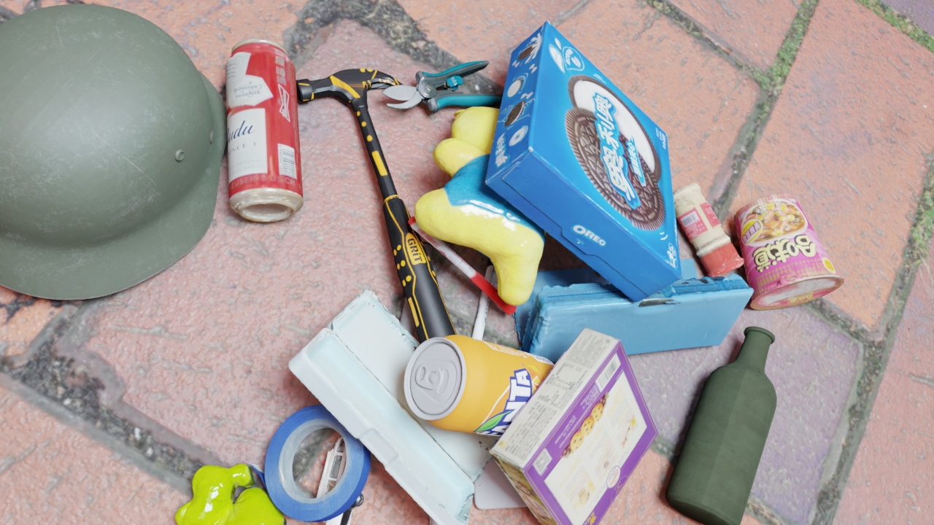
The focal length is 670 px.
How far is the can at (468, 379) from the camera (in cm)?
58.9
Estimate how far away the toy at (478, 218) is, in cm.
65.8
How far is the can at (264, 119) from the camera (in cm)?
64.3
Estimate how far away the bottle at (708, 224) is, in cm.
75.6
